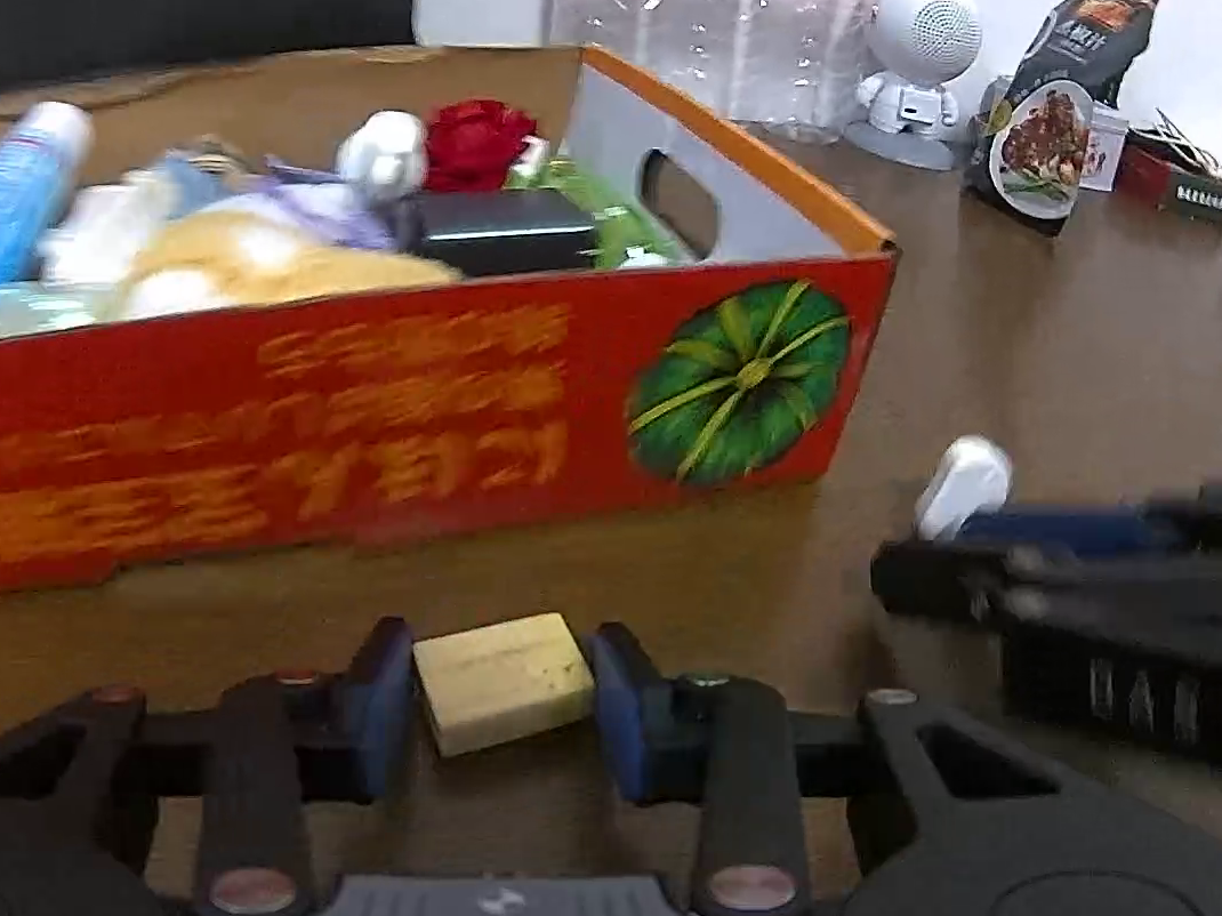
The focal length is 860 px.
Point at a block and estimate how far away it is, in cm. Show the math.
Pixel: (505, 683)
Opposite edges: (491, 624), (518, 739)
Span in the image = sqrt((518 - 491)^2 + (739 - 624)^2) = 118 px
Physical span ≈ 2.2 cm
Distance from the camera = focal length * physical span / span in the image = 860 * 2.2 / 118 = 16.0 cm
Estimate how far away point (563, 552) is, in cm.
20.0
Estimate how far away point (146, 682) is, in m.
0.162
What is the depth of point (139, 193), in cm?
28.6
